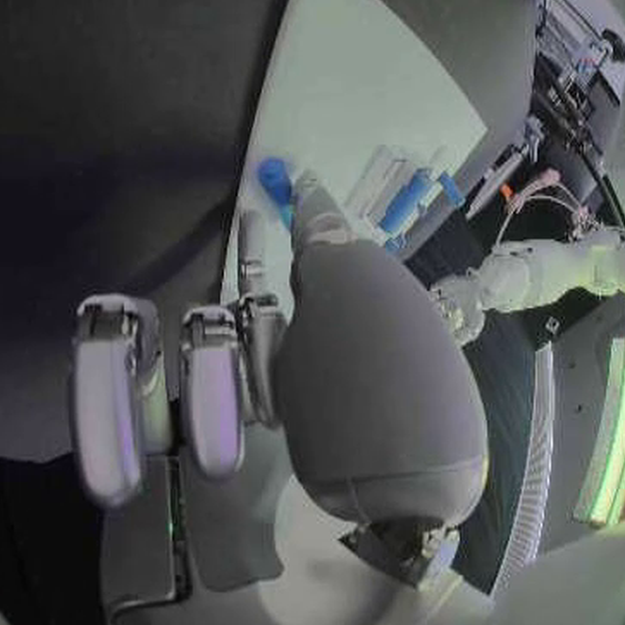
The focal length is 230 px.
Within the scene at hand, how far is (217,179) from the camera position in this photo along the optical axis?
97mm

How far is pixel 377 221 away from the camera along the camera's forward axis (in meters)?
0.216

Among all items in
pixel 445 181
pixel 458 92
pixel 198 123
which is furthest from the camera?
pixel 445 181

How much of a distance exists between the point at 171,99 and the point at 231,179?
0.048 metres

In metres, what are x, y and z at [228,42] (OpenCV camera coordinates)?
(-0.027, -0.071, 0.052)

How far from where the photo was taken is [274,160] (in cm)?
10.4

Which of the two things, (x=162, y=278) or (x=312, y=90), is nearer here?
(x=312, y=90)

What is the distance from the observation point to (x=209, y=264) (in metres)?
0.142

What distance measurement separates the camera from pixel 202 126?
2.80 inches

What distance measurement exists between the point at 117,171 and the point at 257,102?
60 mm

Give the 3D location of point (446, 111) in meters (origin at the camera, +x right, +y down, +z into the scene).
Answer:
(0.129, -0.145, 0.162)

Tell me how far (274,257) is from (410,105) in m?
0.143

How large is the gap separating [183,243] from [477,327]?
0.462 m

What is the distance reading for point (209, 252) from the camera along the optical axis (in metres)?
0.134

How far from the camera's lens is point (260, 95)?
7.5 cm

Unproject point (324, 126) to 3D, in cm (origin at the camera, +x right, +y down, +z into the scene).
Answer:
(0.7, -7.9, 10.8)

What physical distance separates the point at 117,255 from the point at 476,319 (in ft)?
1.616

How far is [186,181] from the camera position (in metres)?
0.086

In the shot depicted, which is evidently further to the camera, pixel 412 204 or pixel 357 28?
pixel 412 204

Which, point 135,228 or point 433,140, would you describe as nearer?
point 135,228

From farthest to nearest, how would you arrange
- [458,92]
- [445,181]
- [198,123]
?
[445,181] > [458,92] > [198,123]

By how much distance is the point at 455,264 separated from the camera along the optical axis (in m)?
1.667

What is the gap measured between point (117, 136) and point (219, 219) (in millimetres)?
68
